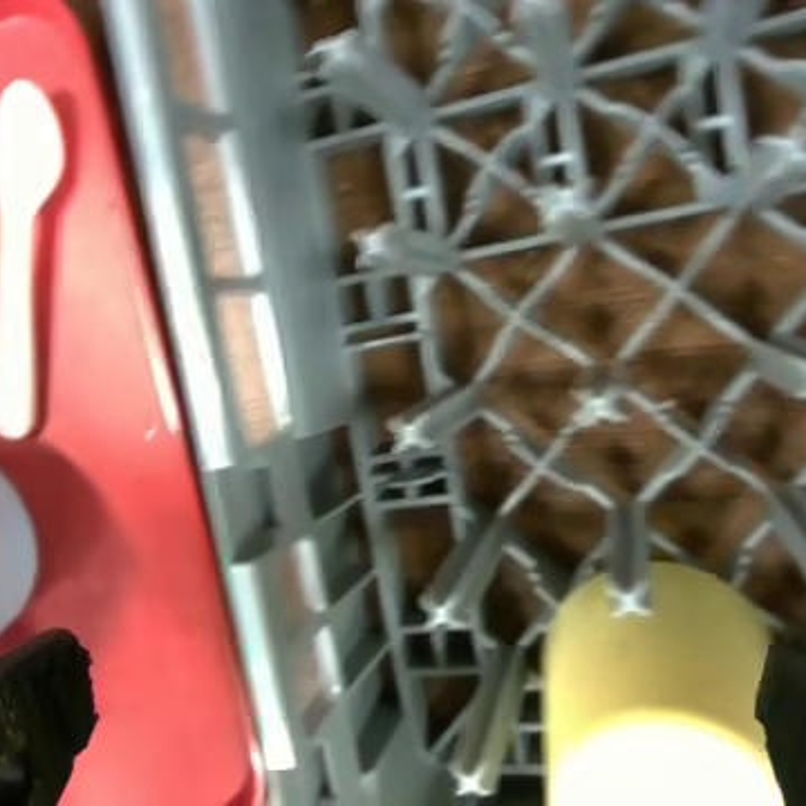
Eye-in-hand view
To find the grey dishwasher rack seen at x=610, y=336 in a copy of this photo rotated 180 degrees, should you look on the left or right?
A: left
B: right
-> A
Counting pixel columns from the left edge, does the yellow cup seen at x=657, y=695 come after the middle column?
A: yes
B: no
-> A
